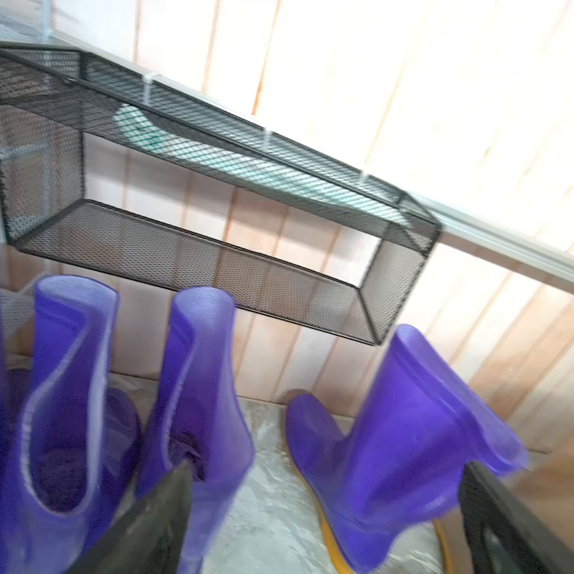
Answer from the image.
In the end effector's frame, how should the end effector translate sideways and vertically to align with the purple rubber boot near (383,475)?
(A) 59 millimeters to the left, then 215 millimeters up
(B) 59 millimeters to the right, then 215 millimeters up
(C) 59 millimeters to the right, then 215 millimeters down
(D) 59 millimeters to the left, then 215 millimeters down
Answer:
(C)
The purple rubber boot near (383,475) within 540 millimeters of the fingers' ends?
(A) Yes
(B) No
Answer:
(A)
